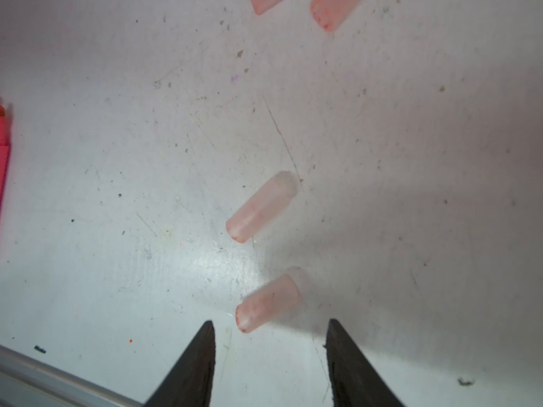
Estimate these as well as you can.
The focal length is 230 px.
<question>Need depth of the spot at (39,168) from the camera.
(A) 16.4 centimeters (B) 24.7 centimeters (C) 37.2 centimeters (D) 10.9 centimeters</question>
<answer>A</answer>
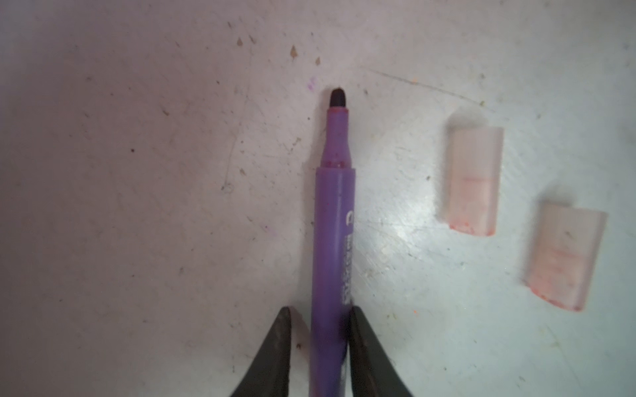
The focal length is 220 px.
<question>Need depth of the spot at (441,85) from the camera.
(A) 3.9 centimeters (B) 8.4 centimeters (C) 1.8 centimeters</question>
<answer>B</answer>
